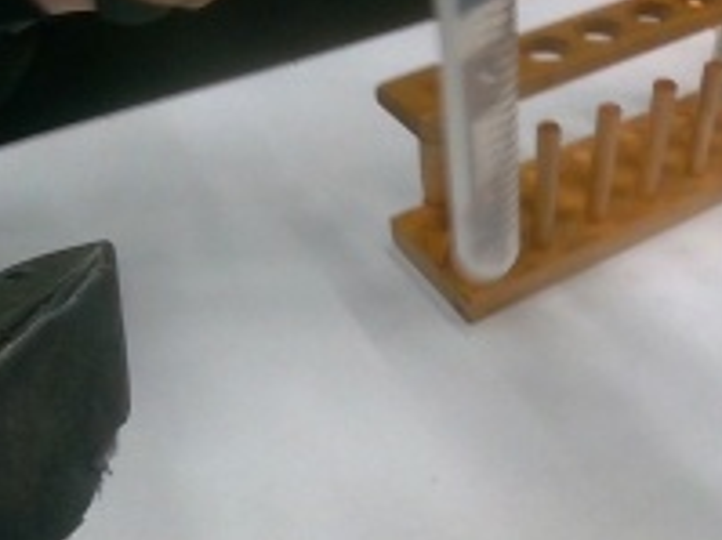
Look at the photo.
> What's the depth of the spot at x=386, y=324 in this frame? Use inches.
13.1 inches
> Measure the spot at x=302, y=331 to the spot at x=230, y=255, straight line. Use inches.
2.6 inches
> How far back from the lens is the spot at x=549, y=259? Use inches.
13.0 inches
> Need the farther of the spot at x=139, y=1 and the spot at x=498, y=85 from the camera.
The spot at x=139, y=1
> Estimate, in the real 3D scene, the distance from the spot at x=408, y=480 to the spot at x=498, y=85. Use inches.
6.3 inches
> Can you tell how far the spot at x=302, y=331 is from the camera? Use inches.
13.2 inches
